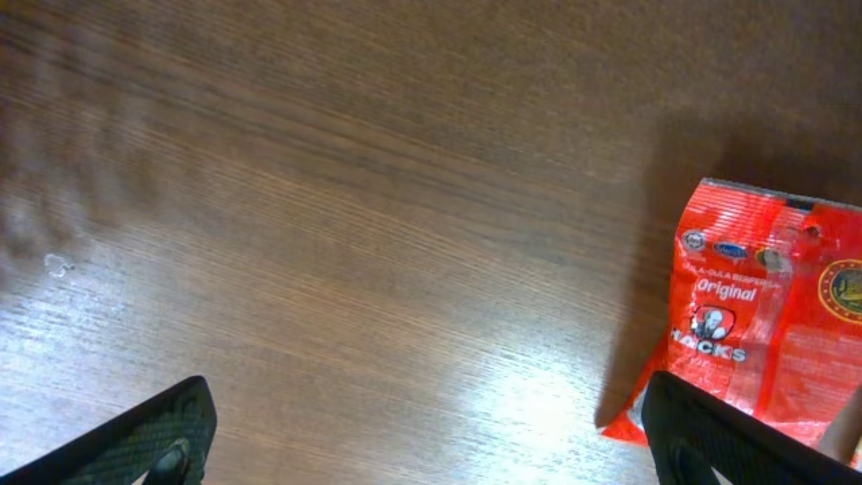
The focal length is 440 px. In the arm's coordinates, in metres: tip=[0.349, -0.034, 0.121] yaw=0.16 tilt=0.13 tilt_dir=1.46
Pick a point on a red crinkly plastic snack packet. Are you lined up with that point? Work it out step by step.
Red crinkly plastic snack packet: at (761, 341)
Going straight down, the gripper lands at: (421, 226)
Offset right in the picture: about 0.152 m
Offset up in the picture: about -0.041 m
Picture right, in the arm's axes = (cos(yaw), sin(yaw)) = (cos(0.16), sin(0.16)) = (0.987, 0.159)
Picture up, in the arm's axes = (-sin(yaw), cos(yaw)) = (-0.159, 0.987)
Move = offset right * picture right + offset up * picture up = 0.152 * (0.987, 0.159) + (-0.041) * (-0.159, 0.987) = (0.157, -0.016) m
Goal = tip + move = (0.349, -0.034) + (0.157, -0.016) = (0.506, -0.050) m
Length of the move = sqrt(0.157^2 + (-0.016)^2) = 0.158 m
Lined up (within 0.02 m)? 0.158 >= 0.02, so no
